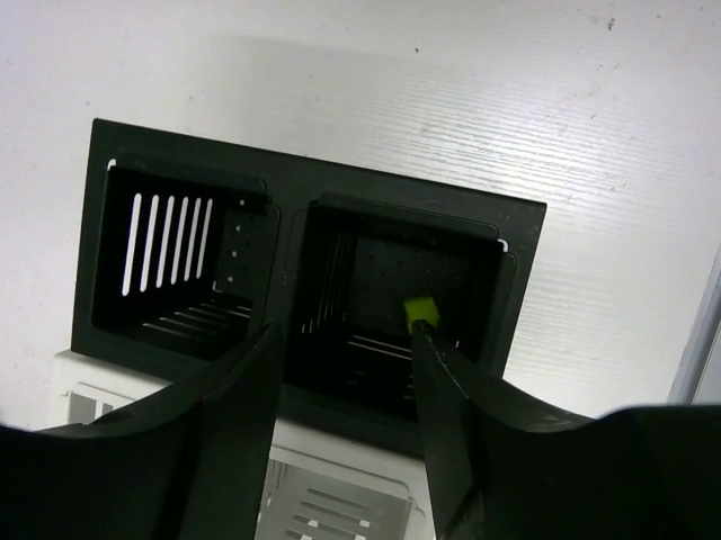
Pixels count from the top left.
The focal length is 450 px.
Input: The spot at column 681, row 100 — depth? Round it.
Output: 0.25 meters
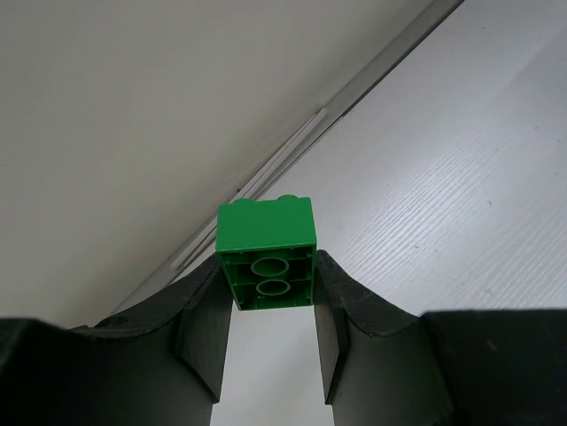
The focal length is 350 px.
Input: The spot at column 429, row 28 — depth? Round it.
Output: 0.39 meters
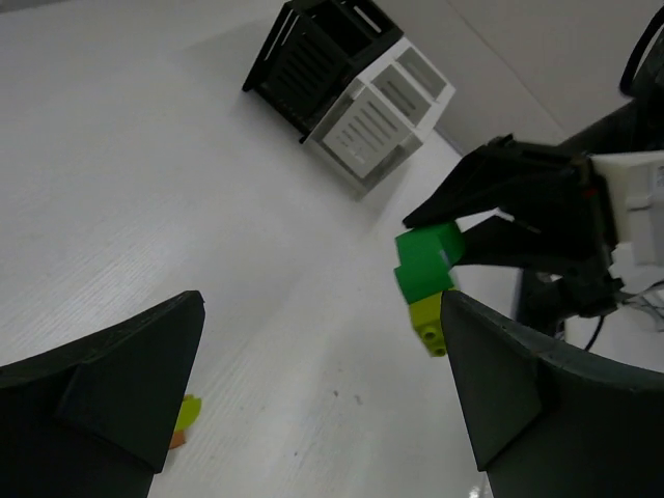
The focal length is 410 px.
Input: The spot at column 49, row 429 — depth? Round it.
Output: 0.07 meters
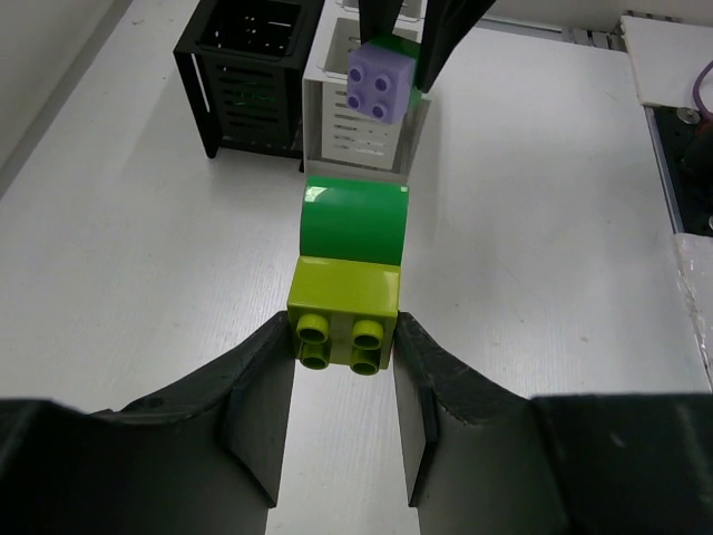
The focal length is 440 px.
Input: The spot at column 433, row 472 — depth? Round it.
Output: 0.07 meters
